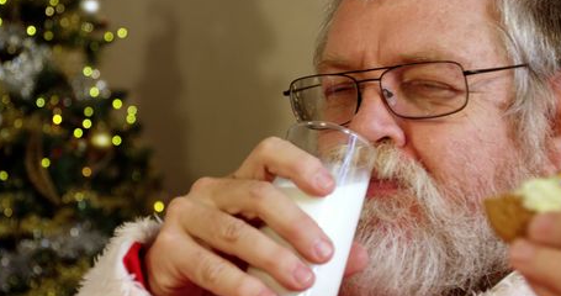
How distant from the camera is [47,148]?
2335 millimetres

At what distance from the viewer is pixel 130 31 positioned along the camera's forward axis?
3416 mm

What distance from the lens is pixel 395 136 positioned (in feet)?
3.84

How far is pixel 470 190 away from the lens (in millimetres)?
1181

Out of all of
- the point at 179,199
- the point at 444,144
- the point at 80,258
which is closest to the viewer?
the point at 179,199

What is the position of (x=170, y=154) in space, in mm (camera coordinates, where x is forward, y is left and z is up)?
(3289, 464, -29)

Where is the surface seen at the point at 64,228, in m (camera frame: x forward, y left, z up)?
(2.32, 0.65, -0.24)

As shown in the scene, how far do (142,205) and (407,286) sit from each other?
5.51ft

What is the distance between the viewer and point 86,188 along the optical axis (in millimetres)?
2429

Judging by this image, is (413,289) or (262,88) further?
(262,88)

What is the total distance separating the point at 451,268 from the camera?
1.16 m

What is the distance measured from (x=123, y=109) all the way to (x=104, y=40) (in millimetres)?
720

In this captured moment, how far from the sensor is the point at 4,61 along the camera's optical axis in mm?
2406

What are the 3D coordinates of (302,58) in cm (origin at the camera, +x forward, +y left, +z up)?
(270, -8, 31)

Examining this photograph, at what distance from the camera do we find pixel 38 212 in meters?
2.35

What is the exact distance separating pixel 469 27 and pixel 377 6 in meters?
0.15

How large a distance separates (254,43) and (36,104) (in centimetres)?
89

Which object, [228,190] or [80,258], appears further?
[80,258]

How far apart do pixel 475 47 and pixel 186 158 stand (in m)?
2.11

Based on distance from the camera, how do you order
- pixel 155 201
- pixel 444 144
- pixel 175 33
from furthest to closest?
pixel 175 33, pixel 155 201, pixel 444 144

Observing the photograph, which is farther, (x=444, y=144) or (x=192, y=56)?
(x=192, y=56)

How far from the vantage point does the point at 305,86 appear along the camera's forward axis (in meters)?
1.42

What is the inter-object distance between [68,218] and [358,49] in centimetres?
138
